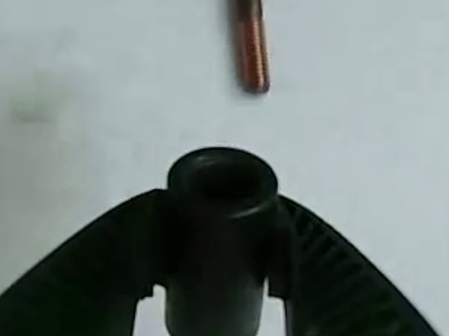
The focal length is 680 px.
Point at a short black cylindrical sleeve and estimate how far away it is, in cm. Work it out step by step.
Position in the image: (221, 273)
Edges: (162, 249), (275, 256)
Size in the image = √((275 - 162)² + (256 - 249)²) = 113 px
True size ≈ 2.2 cm
Depth = focal length · true size / size in the image = 680 · 2.2 / 113 = 13.2 cm
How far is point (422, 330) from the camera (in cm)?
9.5
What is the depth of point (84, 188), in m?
0.219
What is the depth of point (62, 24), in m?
0.237
